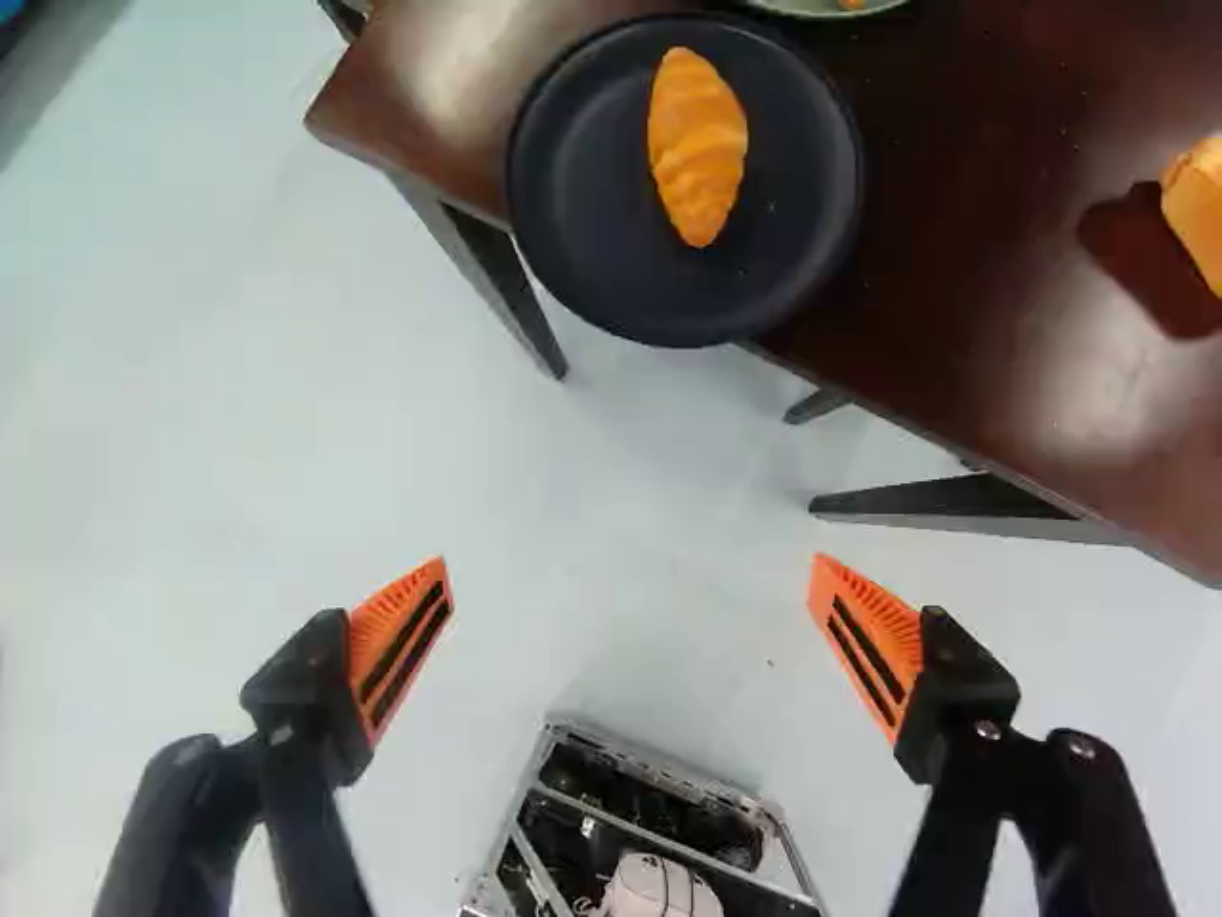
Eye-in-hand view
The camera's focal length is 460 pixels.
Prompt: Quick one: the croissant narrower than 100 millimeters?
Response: yep

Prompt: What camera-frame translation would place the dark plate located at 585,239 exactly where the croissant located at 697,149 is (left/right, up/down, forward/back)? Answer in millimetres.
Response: right 76 millimeters, up 35 millimeters, back 44 millimeters

